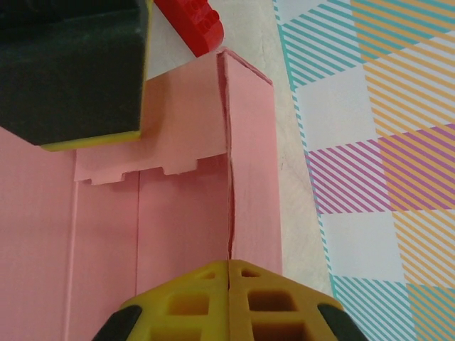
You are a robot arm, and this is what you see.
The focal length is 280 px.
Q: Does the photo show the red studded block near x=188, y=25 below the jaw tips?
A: No.
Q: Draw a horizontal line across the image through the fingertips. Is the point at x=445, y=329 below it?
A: Yes.
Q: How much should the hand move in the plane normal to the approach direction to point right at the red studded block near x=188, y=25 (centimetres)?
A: Move 3 centimetres left and 8 centimetres up.
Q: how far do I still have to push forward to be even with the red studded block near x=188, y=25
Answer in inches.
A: Something like 7 inches.
